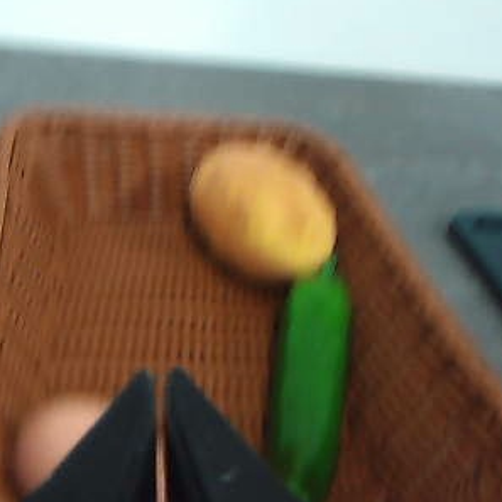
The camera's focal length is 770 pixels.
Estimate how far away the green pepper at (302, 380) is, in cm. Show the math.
Physical span ≈ 3.0 cm
Edge pixels: (272, 378), (346, 384)
Apparent span = √((346 - 272)² + (384 - 378)²) = 74 px
Depth = focal length × physical span / apparent span = 770 × 3.0 / 74 = 31.2 cm
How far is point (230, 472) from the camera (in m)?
0.089
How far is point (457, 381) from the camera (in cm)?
28.2
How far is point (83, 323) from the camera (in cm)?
36.9
